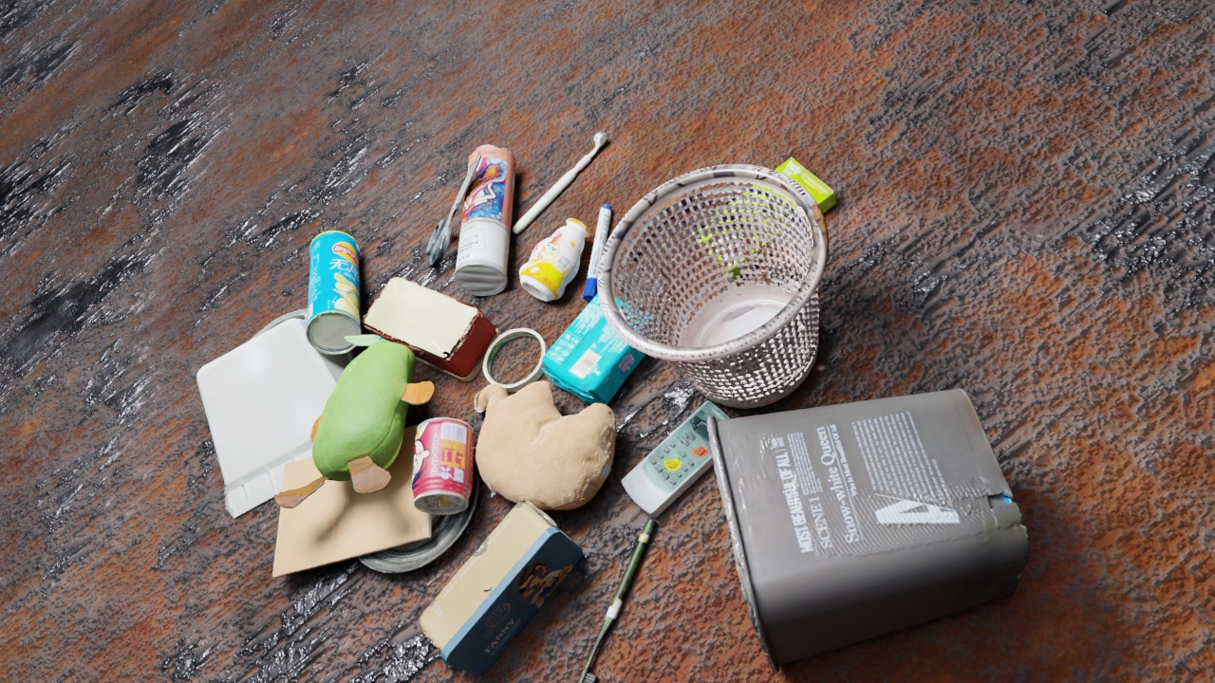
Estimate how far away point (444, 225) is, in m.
1.198
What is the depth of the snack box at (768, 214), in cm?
104.9
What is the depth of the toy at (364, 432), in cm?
103.1
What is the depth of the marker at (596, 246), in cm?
112.7
